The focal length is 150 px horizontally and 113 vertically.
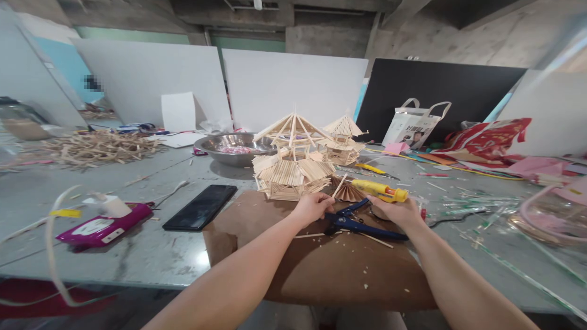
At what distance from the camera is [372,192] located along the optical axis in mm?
280

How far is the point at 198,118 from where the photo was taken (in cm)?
101.8

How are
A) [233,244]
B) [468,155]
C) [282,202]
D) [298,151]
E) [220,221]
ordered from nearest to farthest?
1. [233,244]
2. [220,221]
3. [282,202]
4. [298,151]
5. [468,155]

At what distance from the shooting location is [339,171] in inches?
22.41

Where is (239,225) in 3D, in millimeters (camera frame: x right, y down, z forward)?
(-110, 168, 329)

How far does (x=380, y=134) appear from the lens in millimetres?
936

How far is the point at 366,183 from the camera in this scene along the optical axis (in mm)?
286

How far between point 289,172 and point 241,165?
11.17 inches

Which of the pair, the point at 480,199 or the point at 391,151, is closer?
the point at 480,199

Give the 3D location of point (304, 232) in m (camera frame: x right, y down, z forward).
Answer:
(0.025, 0.187, 0.313)

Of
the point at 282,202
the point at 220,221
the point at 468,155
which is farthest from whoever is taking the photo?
the point at 468,155

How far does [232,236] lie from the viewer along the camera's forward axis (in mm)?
299

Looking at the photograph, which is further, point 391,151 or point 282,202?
point 391,151

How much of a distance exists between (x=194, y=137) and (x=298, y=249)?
0.935 meters

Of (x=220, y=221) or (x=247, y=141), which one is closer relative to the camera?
(x=220, y=221)

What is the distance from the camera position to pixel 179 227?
1.075ft

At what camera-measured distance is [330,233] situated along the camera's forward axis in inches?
11.94

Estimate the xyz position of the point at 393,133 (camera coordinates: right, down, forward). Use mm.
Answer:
(614, -260, 853)

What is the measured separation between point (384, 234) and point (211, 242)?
1.065ft

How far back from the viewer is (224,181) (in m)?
0.497

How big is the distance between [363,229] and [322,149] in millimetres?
474

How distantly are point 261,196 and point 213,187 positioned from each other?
14.2 cm

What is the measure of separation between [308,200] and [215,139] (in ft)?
1.621
